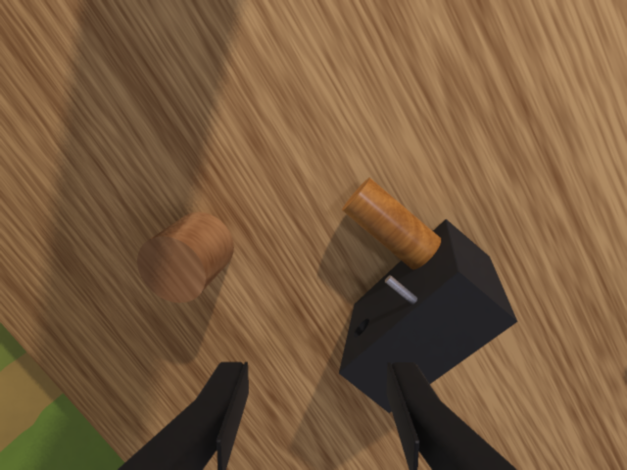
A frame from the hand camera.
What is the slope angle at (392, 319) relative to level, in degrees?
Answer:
89
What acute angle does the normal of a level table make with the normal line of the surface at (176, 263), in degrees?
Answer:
0
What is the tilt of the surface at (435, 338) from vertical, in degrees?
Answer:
90
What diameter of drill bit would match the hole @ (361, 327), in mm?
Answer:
14
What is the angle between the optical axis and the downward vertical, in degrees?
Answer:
26
